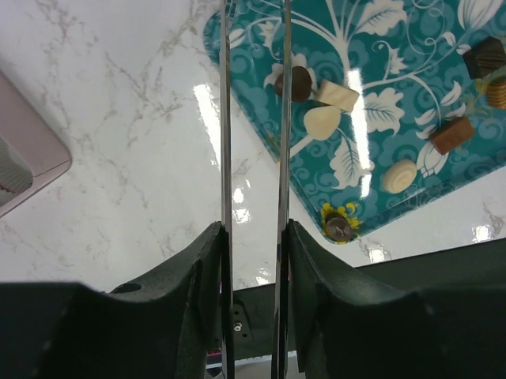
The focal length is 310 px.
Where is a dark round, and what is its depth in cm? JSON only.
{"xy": [337, 229], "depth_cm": 33.3}
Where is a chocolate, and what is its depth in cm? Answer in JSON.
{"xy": [448, 137], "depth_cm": 29.4}
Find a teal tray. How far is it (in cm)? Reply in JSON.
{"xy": [399, 49], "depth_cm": 27.9}
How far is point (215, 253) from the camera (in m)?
0.113
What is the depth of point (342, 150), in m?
0.317
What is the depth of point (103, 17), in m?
0.279
